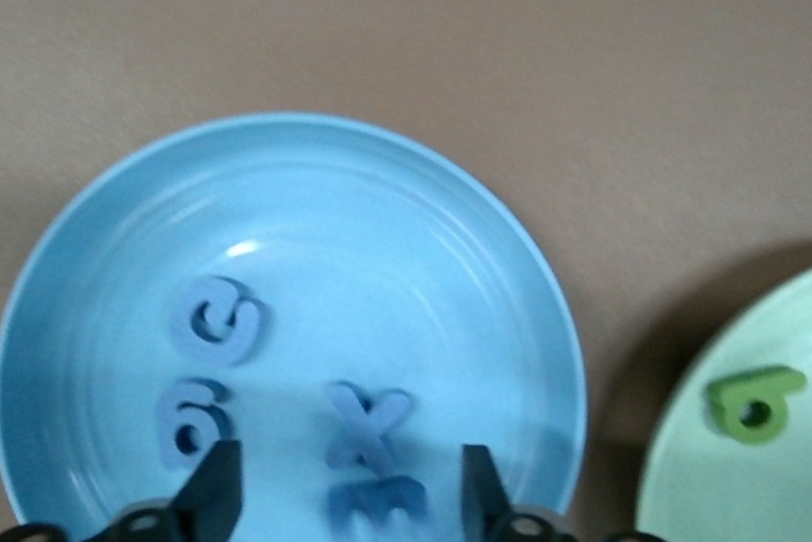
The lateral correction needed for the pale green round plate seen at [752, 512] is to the right.
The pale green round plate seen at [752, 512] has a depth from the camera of 203 mm.
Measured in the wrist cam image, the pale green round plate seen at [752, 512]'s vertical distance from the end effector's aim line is 29 mm down.
